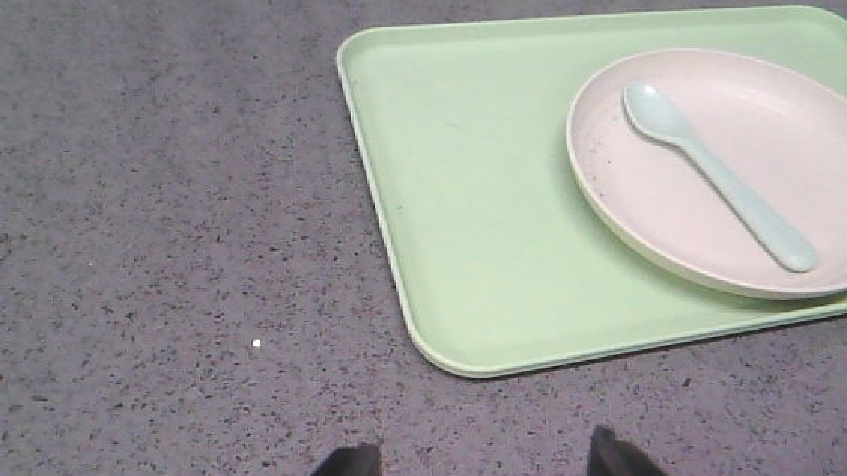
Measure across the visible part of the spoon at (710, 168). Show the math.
Physical size: about 15.4 cm
Edges: (626, 88), (813, 265)
Size in the image = sqrt((813 - 626)^2 + (265 - 88)^2) = 257 px
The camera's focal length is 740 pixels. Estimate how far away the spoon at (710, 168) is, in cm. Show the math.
Distance from the camera = focal length * physical size / size in the image = 740 * 15.4 / 257 = 44.3 cm
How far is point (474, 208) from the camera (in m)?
0.40
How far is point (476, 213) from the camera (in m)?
0.40
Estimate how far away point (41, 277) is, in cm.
34.4
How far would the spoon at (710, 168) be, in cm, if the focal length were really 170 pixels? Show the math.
Distance from the camera = focal length * physical size / size in the image = 170 * 15.4 / 257 = 10.2 cm
